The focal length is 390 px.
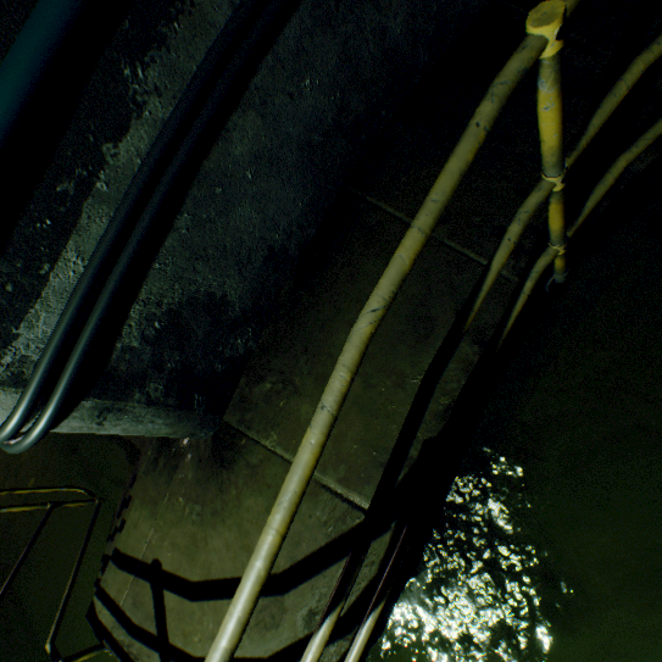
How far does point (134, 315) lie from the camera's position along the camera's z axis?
1859mm

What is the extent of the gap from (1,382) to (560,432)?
2906mm

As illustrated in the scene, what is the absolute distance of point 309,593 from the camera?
1962 mm

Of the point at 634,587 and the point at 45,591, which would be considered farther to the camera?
the point at 45,591

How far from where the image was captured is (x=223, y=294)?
224cm

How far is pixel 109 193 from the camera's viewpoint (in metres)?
1.59

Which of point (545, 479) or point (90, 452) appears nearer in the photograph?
point (545, 479)

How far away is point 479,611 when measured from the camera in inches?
95.6

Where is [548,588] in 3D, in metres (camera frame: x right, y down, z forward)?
(1.24, 1.47, 2.30)

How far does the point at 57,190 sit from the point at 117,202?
0.74ft

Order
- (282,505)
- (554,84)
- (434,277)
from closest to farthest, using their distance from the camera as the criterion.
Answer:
(282,505) → (554,84) → (434,277)

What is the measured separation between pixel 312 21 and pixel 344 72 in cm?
33

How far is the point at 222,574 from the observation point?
88.0 inches

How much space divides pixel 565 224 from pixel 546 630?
7.36ft

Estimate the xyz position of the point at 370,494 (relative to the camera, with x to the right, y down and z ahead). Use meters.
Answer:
(0.19, 0.80, 1.95)

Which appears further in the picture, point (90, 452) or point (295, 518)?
point (90, 452)

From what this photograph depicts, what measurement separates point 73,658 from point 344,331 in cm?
254

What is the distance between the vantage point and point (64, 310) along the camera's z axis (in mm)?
1601

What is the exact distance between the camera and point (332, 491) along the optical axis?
2044 mm

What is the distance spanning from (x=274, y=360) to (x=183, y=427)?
0.67m

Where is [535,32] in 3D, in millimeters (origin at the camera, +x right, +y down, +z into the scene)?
(408, -596, 767)

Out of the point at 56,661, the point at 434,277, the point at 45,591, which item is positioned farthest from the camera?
the point at 45,591

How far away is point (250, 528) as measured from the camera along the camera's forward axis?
7.31 ft
